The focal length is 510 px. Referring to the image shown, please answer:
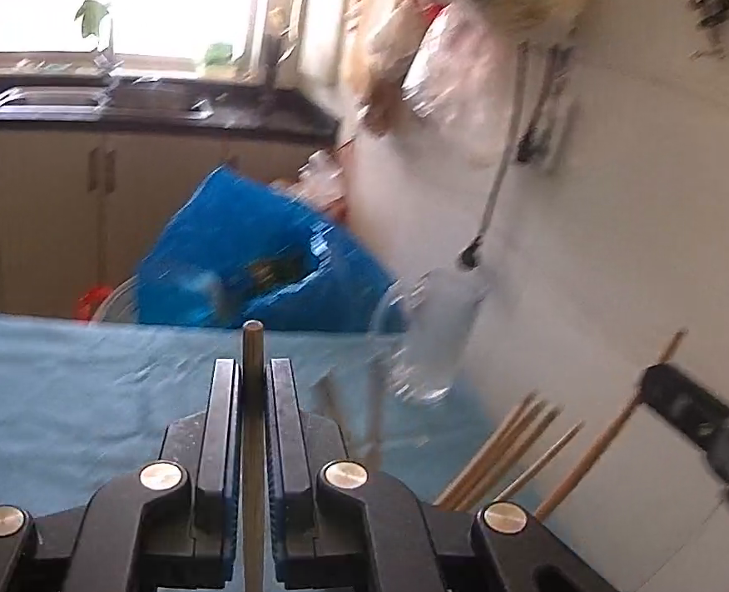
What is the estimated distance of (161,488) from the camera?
0.075 meters

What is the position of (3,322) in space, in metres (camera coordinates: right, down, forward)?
(-0.462, 0.046, 0.545)

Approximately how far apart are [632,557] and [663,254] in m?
0.361

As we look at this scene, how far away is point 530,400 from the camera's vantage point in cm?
37.4

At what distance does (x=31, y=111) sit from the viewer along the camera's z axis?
1210 millimetres

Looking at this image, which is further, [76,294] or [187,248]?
[76,294]

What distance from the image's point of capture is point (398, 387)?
0.664m

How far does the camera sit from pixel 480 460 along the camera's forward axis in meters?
0.365

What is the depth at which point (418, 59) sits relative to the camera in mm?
744

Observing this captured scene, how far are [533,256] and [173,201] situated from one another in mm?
1128

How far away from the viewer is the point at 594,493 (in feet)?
1.949

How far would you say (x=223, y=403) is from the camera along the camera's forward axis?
0.335 feet

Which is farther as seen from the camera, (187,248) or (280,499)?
(187,248)

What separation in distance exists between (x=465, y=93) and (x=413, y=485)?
57.6 centimetres

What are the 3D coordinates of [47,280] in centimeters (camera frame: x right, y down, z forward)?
(-102.8, -3.4, 144.5)

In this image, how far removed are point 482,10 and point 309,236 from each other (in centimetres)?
49.9

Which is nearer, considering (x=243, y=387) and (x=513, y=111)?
(x=243, y=387)

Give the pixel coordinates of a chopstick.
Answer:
(254,485)
